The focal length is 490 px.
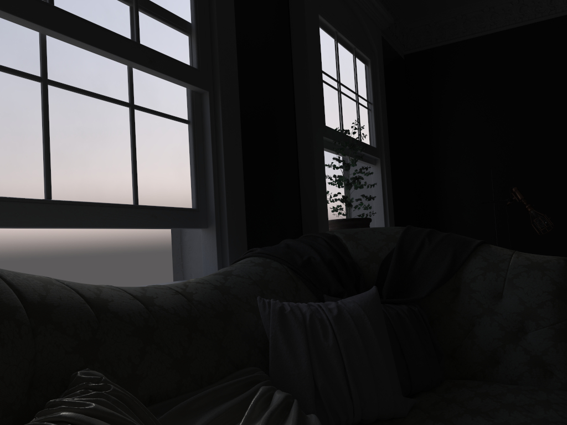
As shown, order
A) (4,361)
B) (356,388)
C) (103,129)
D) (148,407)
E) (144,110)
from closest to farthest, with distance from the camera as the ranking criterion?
(4,361) → (148,407) → (356,388) → (103,129) → (144,110)

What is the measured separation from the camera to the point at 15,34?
5.75ft

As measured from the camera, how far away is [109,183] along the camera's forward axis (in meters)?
2.07

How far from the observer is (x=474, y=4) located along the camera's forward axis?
6008 mm

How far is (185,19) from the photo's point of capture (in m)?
2.50

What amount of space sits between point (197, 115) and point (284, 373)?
150 cm

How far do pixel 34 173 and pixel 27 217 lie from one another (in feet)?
0.57

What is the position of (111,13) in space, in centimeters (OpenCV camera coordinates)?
(-73, -89, 208)

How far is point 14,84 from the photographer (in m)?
1.73

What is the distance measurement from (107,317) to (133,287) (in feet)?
0.97

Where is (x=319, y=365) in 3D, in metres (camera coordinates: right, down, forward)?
(0.12, 0.46, 1.59)

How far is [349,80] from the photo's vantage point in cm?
448

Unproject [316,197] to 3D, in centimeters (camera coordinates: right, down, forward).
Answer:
(24, -18, 356)

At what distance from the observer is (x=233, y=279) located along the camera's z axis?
1873 millimetres

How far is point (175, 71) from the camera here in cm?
236

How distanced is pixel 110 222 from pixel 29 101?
54 cm

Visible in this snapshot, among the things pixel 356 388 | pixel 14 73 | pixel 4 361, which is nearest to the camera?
pixel 4 361

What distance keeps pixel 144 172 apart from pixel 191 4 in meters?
0.97

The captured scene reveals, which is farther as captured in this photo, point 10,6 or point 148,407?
point 10,6

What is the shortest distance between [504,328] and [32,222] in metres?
1.93

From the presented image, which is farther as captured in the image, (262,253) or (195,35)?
(195,35)

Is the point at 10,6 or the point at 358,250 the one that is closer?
the point at 10,6

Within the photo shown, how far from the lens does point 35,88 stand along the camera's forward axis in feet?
5.92
